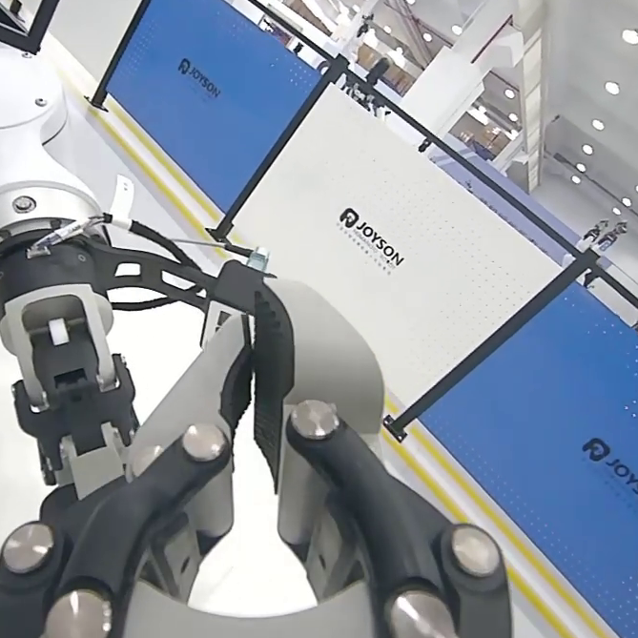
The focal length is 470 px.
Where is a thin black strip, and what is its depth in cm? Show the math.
Pixel: (337, 66)
Opposite edges: (215, 237), (344, 59)
Apparent size = √((344 − 215)² + (237 − 59)²) = 220 px
Physical size ≈ 77.3 cm
Distance from the camera = focal length × physical size ÷ apparent size = 470 × 77.3 ÷ 220 = 165.1 cm
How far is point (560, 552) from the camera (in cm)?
148.9
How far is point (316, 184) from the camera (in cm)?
160.9
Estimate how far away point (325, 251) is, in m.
1.61
